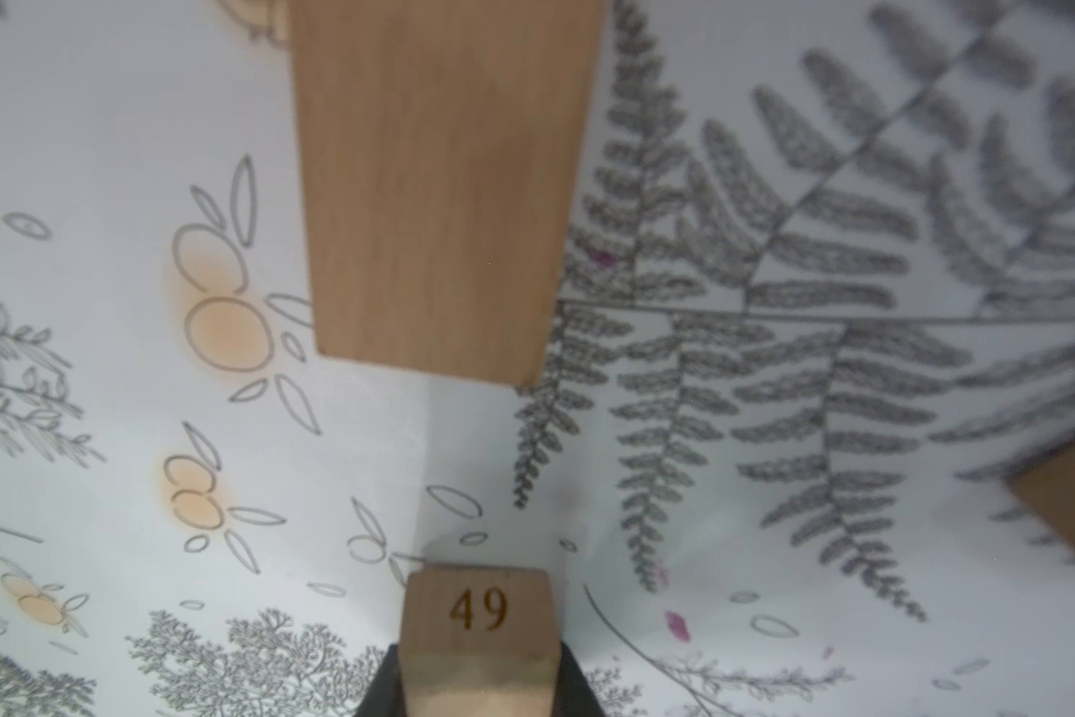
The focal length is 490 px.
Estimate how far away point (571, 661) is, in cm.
8.6
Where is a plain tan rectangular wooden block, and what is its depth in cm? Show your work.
Location: (481, 637)
Edge pixels: (404, 695), (553, 695)
Apparent span = 553 - 404 = 149 px
True span ~ 2.3 cm
Distance from the camera = focal length * true span / apparent span = 490 * 2.3 / 149 = 7.6 cm
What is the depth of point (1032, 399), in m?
0.06
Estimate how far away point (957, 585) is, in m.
0.08
